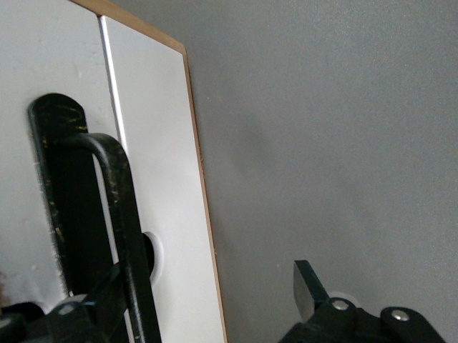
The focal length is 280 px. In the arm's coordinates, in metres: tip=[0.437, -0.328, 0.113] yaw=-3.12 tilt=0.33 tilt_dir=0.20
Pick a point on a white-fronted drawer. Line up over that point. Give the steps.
White-fronted drawer: pixel (164, 194)
Where the gripper would land: (260, 218)
Gap right in the picture ≈ -0.062 m
Gap up in the picture ≈ 0.038 m
Picture right, in the arm's axes = (cos(yaw), sin(yaw)) = (cos(-3.12), sin(-3.12)) = (-1.000, -0.022)
Picture up, in the arm's axes = (-sin(yaw), cos(yaw)) = (0.022, -1.000)
Move = gap right · picture right + gap up · picture up = -0.062 · (-1.000, -0.022) + 0.038 · (0.022, -1.000) = (0.063, -0.037) m
Goal = tip + move = (0.437, -0.328) + (0.063, -0.037) = (0.500, -0.365) m
Distance to move = √(0.063² + (-0.037)²) = 0.073 m
Lined up before the move (within 0.02 m)? 0.073 ≥ 0.02, so no
